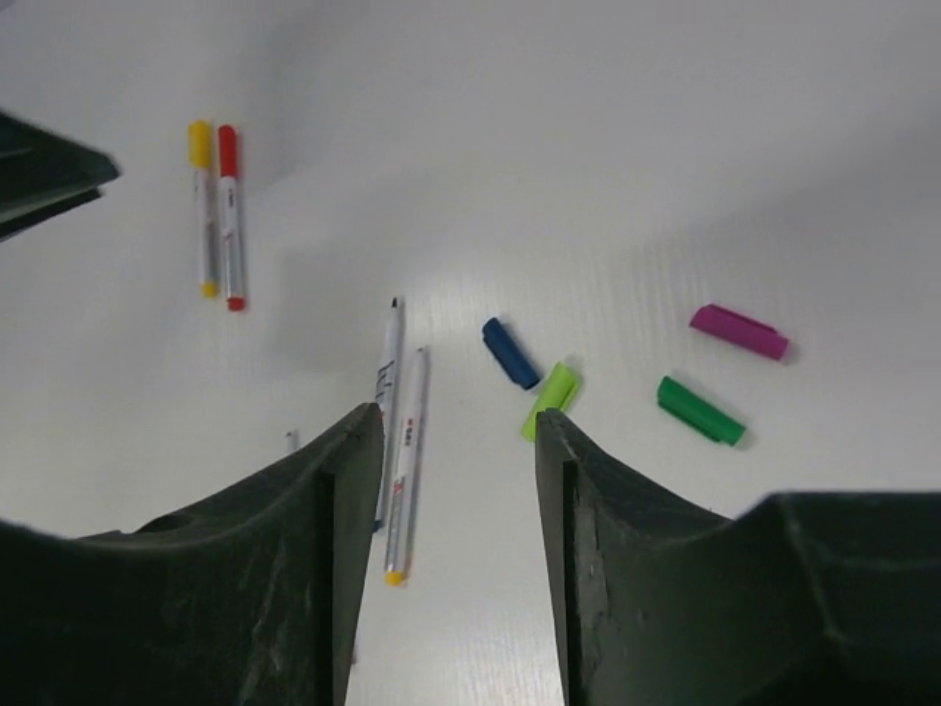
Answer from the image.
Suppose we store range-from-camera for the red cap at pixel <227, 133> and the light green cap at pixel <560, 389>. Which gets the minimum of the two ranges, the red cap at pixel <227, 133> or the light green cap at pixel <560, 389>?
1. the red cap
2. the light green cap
2.
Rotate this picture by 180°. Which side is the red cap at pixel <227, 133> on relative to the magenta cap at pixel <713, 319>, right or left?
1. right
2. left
1.
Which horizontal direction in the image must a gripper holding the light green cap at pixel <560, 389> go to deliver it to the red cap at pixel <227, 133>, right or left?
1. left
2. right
1.
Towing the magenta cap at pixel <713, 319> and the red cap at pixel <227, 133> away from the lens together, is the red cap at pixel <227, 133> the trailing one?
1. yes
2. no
2.
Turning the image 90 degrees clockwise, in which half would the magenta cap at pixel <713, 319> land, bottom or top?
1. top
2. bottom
2.
